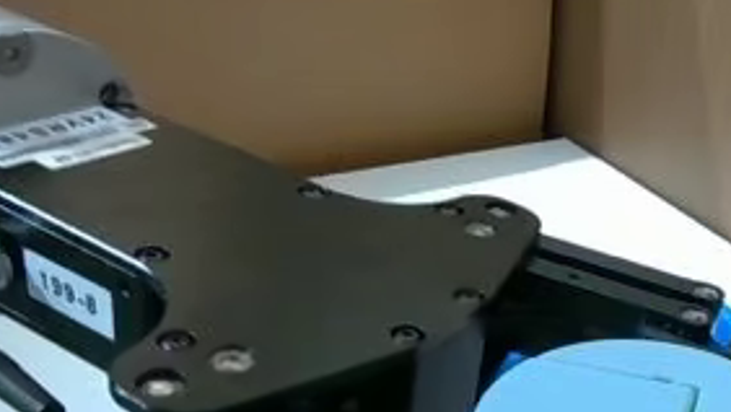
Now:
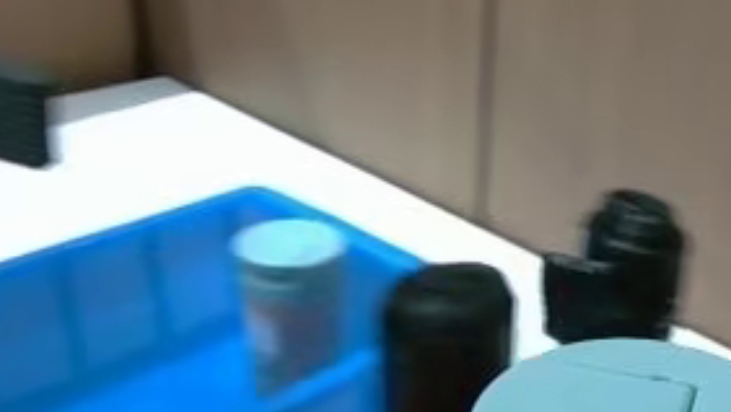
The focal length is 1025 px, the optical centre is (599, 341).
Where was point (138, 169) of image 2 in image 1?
hidden
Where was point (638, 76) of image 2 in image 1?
out of view
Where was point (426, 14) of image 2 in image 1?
out of view
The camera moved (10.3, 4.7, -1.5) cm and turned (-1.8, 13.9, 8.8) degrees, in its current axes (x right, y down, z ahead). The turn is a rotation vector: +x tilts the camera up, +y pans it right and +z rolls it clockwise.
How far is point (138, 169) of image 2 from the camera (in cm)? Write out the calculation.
Same point in image 1: hidden, so can't triangulate
Depth ≈ 73.5 cm
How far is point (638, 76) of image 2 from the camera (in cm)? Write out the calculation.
Same point in image 1: out of view, so can't triangulate
Depth ≈ 58.0 cm
